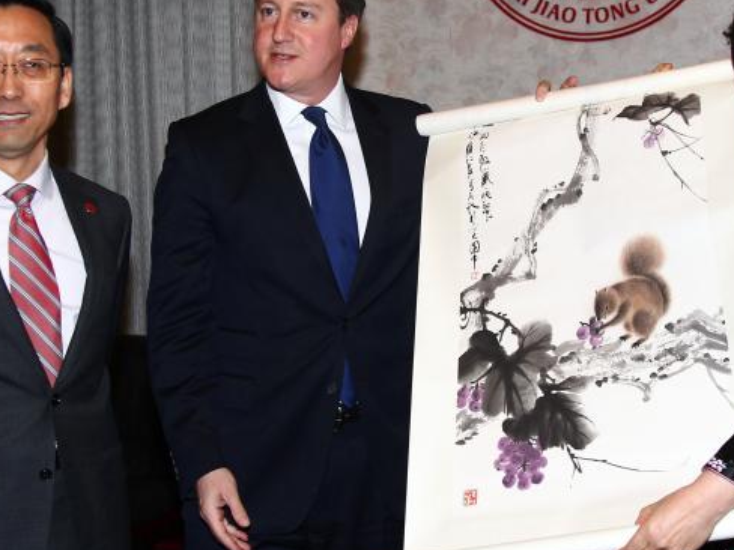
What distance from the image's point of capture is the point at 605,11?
13.2 ft

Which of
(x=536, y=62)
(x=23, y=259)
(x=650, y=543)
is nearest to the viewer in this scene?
(x=650, y=543)

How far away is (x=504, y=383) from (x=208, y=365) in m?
0.58

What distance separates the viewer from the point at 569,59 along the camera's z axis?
409cm

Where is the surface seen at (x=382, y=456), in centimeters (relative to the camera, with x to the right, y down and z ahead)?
(3, 32, 215)

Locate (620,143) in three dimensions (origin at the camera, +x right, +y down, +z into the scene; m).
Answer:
(0.40, -0.21, 1.93)

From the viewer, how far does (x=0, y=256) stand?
2.07 m

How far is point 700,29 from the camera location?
3.96m

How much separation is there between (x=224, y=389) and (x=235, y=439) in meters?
0.09

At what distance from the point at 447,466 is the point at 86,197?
875mm

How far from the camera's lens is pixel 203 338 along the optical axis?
7.13 ft

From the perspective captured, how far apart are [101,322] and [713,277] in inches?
41.1

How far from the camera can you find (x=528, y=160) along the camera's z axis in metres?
2.01

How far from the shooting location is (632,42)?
4.03 m

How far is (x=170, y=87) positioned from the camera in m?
4.60

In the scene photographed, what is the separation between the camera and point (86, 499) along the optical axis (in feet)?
6.87

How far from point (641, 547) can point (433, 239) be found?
65 cm

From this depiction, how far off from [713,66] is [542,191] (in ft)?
1.08

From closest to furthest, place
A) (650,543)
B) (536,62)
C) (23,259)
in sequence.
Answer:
1. (650,543)
2. (23,259)
3. (536,62)

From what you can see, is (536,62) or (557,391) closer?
(557,391)

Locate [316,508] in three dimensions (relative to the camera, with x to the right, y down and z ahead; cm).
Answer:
(-9, 40, 214)

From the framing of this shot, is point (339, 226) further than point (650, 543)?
Yes

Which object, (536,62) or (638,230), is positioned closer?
(638,230)
